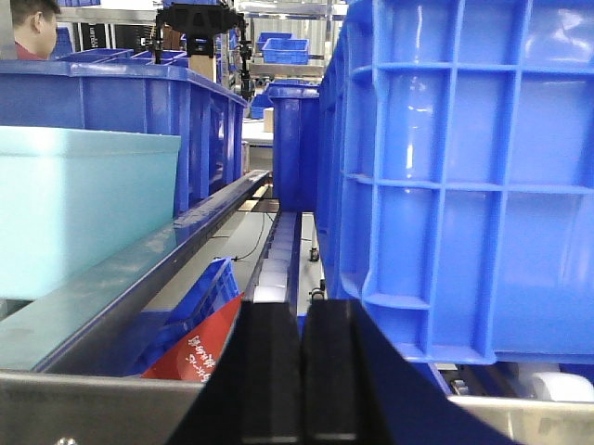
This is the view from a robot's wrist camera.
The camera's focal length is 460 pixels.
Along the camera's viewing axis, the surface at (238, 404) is 3.0 in out.
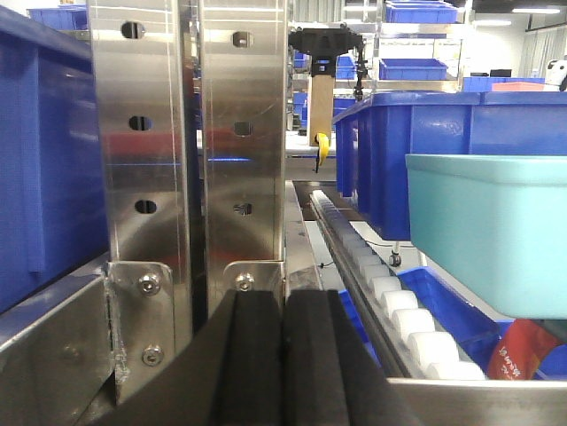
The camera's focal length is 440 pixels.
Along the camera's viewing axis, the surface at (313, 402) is 2.9 in out.
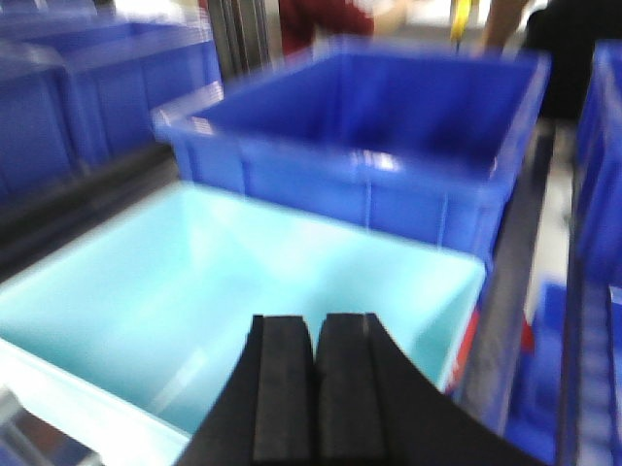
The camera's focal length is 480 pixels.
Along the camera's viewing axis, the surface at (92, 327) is 17.3 in out.
